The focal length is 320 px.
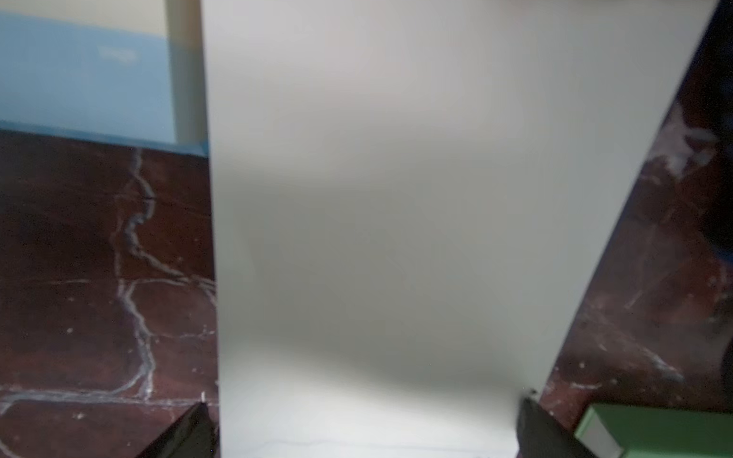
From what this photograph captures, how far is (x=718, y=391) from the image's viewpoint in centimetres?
11.3

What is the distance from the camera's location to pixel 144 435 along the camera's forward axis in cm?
10.9

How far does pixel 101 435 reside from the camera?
0.108m

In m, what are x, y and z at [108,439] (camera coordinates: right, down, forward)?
(-0.089, 0.068, 0.108)

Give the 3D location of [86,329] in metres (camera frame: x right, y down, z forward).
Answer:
(-0.083, 0.028, 0.093)

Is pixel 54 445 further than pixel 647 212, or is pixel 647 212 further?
pixel 54 445

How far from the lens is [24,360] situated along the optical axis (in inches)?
3.76

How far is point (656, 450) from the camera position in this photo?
96 mm

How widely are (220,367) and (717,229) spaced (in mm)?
139

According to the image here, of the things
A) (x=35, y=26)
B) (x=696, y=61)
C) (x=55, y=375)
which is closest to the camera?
(x=35, y=26)

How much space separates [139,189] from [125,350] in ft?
0.162

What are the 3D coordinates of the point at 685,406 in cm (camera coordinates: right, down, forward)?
(11.4, 5.9, 11.5)

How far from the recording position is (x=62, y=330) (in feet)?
0.304

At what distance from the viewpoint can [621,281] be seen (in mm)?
96

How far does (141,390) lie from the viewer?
0.102 m

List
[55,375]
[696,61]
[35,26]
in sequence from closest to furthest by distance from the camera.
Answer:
[35,26] → [696,61] → [55,375]

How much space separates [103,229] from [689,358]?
0.183 metres

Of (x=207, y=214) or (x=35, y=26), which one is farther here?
(x=207, y=214)

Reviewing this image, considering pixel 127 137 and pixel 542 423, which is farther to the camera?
pixel 542 423

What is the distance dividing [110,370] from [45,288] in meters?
0.029

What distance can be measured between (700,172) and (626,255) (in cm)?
2.6

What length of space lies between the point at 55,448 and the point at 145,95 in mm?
127

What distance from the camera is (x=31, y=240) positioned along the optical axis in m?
0.083
